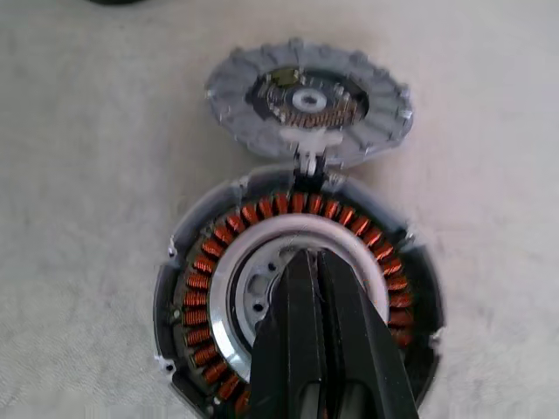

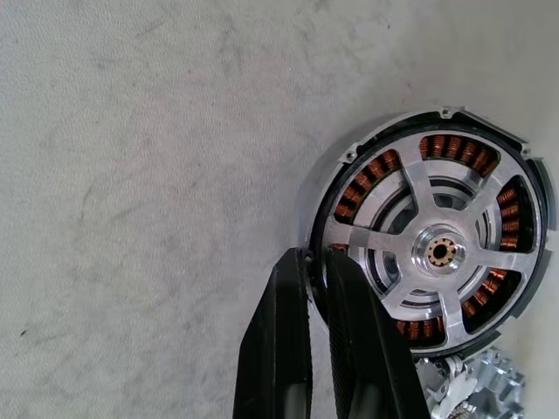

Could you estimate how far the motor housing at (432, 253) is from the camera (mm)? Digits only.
103
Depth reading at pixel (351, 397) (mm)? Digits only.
65
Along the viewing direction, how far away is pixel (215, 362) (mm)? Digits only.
129
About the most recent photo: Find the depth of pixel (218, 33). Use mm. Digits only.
135
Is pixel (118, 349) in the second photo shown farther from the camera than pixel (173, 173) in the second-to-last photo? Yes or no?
no
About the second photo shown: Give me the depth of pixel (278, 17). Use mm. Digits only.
144
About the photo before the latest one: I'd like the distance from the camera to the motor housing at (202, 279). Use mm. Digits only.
114
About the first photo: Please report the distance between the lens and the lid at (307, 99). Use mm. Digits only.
155
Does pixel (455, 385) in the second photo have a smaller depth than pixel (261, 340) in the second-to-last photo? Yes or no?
no
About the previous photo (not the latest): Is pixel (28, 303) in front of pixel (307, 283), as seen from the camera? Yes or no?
no
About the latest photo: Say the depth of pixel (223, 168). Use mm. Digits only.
133
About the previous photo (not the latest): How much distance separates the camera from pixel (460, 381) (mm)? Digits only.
128
